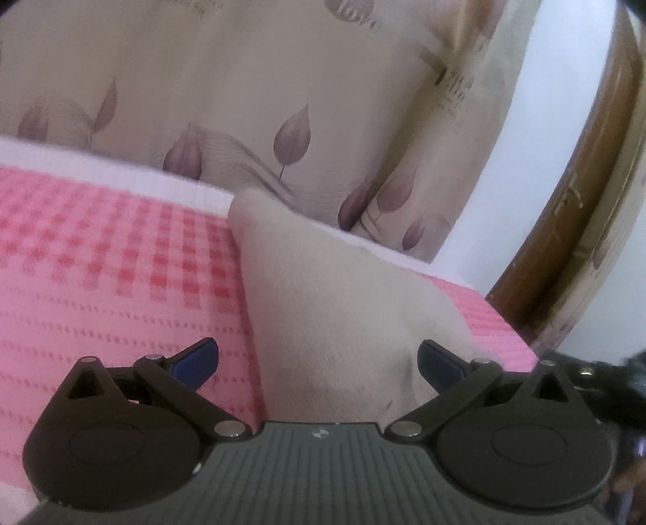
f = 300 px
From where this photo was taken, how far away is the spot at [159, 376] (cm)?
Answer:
~8.0 cm.
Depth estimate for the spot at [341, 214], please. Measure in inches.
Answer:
~19.8 in.
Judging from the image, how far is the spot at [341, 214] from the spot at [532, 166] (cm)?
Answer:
~57.5 cm.
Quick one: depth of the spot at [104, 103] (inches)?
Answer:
~10.0 in.
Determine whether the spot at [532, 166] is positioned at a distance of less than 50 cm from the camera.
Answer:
No.
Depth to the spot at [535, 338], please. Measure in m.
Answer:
~1.114 m.
